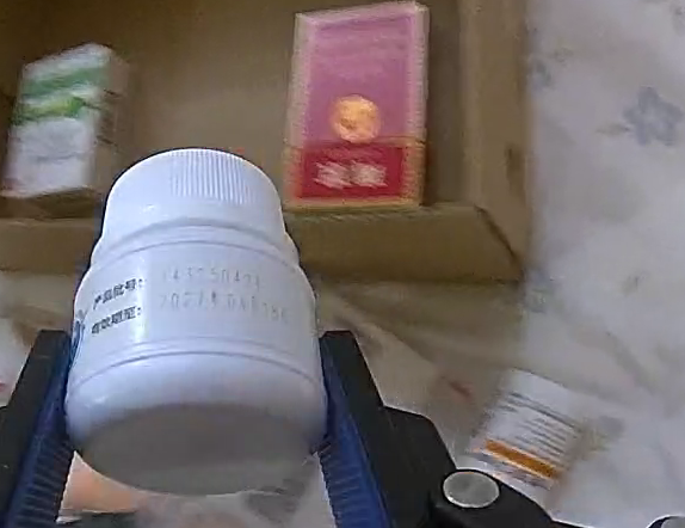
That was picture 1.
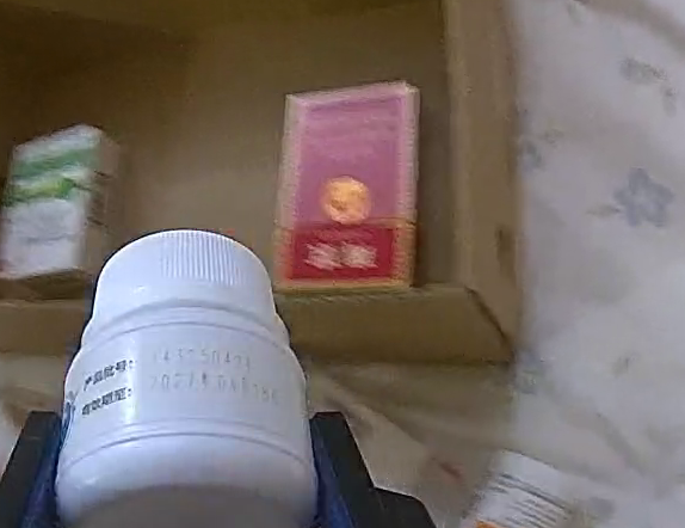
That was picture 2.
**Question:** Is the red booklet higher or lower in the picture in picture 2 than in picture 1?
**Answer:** Lower

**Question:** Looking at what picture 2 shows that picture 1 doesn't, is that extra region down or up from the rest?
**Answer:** Up

